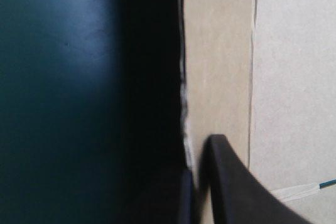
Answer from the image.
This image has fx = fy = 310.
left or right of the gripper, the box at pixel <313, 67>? right
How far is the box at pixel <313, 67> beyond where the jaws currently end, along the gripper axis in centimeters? 8.8cm
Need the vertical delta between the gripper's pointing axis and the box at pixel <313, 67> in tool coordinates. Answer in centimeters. 0.7cm up
